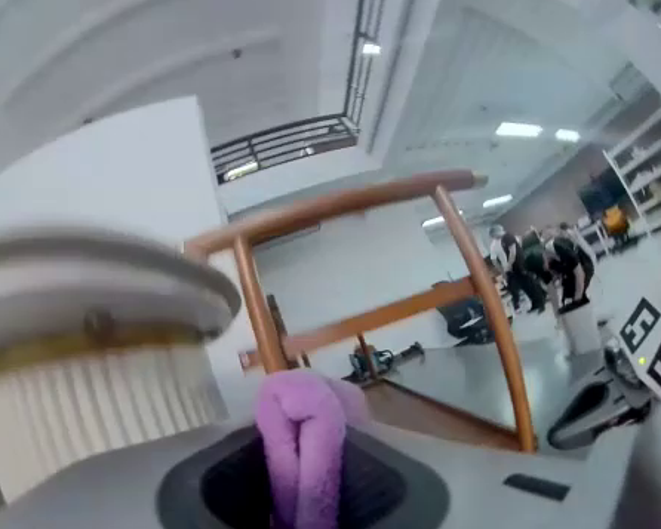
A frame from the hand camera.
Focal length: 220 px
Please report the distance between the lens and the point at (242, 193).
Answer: The point at (242, 193) is at a depth of 2.25 m.
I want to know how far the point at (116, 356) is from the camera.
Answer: From where the picture was taken, the point at (116, 356) is about 0.09 m away.
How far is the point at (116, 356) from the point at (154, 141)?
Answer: The vector from the point at (116, 356) to the point at (154, 141) has a length of 1.05 m.
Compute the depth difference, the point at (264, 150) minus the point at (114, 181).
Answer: The depth gap between the point at (114, 181) and the farther point at (264, 150) is 2.00 m.
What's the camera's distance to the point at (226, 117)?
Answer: The point at (226, 117) appears at a camera distance of 3.97 m.
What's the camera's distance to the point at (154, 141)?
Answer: Looking through the camera, the point at (154, 141) is about 0.73 m away.
